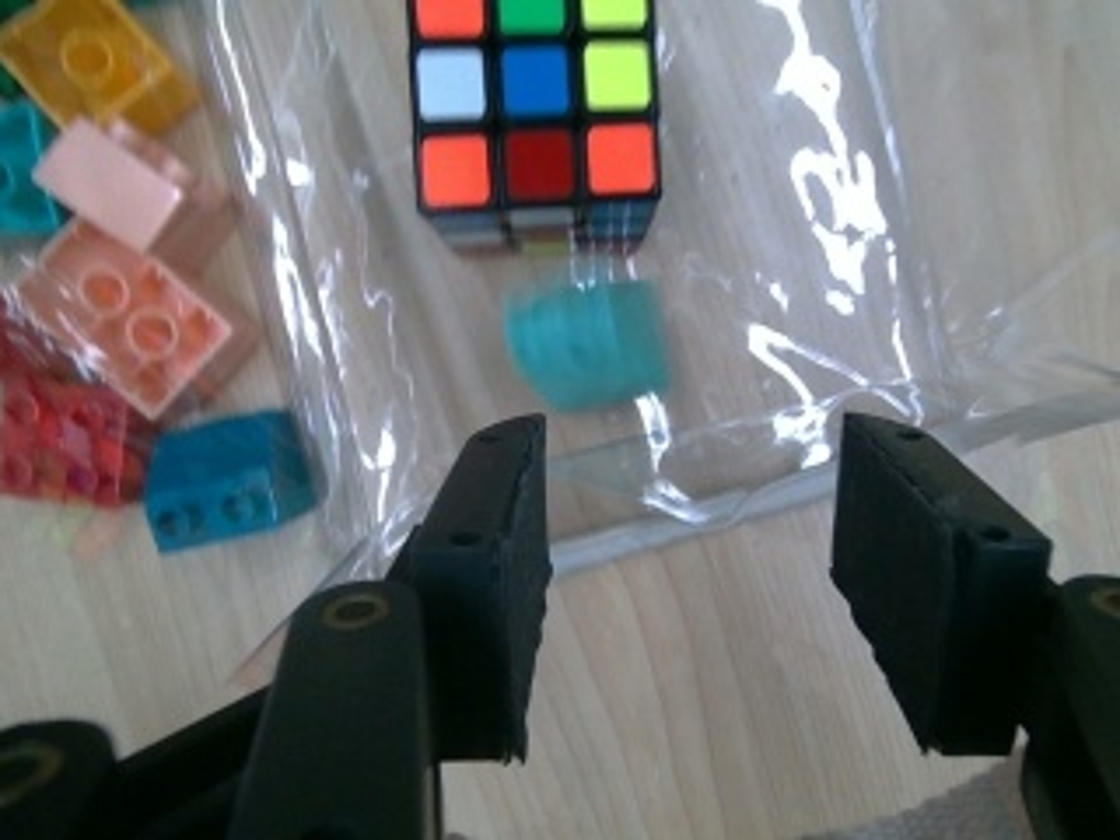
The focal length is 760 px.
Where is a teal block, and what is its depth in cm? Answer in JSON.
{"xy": [589, 348], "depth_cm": 21.9}
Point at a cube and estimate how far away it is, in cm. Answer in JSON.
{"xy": [537, 110], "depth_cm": 16.9}
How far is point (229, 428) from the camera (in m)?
0.207
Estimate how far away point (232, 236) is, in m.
0.219
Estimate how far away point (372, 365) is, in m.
0.224
